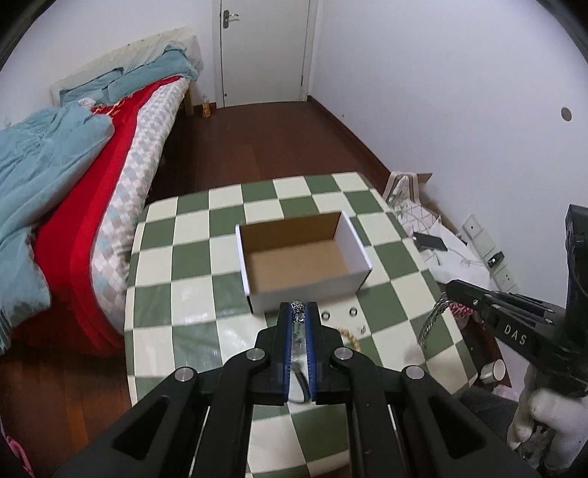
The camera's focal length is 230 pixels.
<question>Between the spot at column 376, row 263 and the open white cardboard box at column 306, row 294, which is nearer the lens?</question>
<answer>open white cardboard box at column 306, row 294</answer>
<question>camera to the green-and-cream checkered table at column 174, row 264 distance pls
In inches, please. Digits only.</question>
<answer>14.4</answer>
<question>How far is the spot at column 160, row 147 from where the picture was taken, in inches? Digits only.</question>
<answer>26.9</answer>
